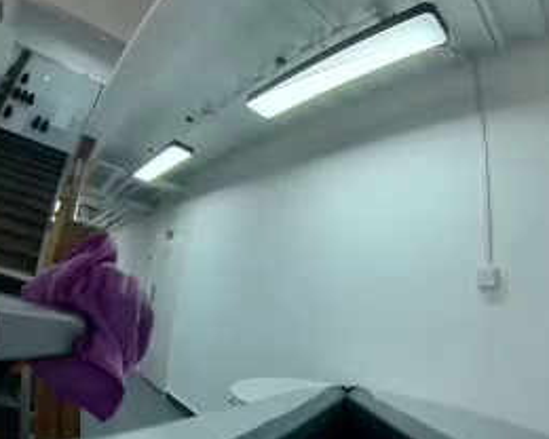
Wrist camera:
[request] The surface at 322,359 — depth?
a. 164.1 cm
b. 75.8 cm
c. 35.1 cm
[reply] a.
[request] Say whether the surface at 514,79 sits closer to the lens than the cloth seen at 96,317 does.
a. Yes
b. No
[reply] b.
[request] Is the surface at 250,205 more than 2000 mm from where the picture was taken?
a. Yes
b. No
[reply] a.
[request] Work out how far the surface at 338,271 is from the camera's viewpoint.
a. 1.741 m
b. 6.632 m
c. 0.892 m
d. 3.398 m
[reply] a.
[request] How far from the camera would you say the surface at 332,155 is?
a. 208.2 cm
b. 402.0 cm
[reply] a.
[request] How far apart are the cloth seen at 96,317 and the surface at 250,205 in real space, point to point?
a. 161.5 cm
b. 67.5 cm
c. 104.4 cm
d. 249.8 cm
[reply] d.
